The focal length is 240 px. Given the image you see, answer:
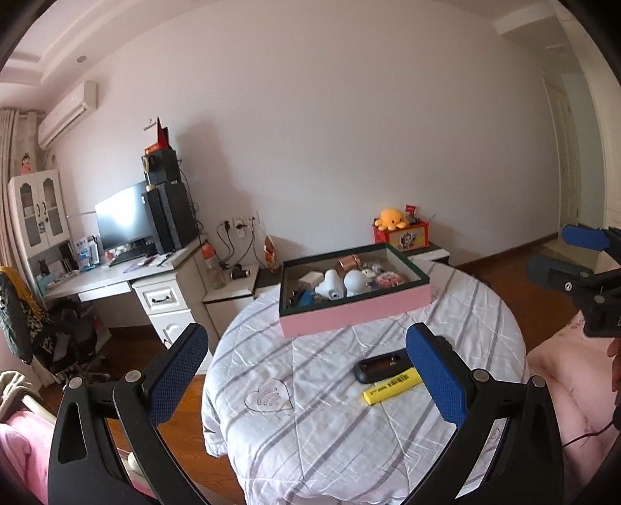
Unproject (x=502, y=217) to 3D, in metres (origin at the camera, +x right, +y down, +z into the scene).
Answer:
(1.804, -0.345, 1.603)

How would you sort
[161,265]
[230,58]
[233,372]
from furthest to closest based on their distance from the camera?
[230,58] > [161,265] > [233,372]

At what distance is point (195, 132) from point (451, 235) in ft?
6.550

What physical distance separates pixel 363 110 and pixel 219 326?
1.618 metres

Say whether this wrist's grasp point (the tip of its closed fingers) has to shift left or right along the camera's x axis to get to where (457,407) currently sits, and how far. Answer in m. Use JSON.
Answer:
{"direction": "right", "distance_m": 0.051}

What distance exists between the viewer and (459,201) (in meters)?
1.540

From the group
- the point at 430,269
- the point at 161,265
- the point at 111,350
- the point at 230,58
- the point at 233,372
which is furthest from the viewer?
the point at 111,350

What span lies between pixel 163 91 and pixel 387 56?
159.9 cm

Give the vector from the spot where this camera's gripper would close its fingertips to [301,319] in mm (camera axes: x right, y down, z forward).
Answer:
(-5, 75, 268)

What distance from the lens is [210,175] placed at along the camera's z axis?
1379 millimetres

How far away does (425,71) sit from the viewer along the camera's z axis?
122.1cm

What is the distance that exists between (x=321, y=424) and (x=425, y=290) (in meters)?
0.294

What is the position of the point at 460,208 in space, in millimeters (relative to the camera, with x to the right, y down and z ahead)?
(1217, -369, 1557)

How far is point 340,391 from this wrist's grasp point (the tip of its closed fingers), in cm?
20.9

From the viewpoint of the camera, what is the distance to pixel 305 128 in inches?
52.65

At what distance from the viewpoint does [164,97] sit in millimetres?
1174

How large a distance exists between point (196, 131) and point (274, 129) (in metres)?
0.513

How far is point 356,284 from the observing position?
445 mm

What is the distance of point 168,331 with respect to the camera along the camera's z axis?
110.5 cm

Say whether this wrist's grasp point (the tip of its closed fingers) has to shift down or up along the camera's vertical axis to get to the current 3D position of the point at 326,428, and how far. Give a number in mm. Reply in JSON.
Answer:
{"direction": "down", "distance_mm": 165}

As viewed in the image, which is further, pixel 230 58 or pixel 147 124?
pixel 230 58

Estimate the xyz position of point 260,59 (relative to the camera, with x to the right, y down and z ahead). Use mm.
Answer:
(-293, -1288, 1161)

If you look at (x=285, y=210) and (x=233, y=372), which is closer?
(x=233, y=372)

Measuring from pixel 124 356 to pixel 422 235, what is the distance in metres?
2.408

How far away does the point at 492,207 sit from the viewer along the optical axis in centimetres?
157.0

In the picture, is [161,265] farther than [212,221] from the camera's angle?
No

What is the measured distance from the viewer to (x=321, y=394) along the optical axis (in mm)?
277
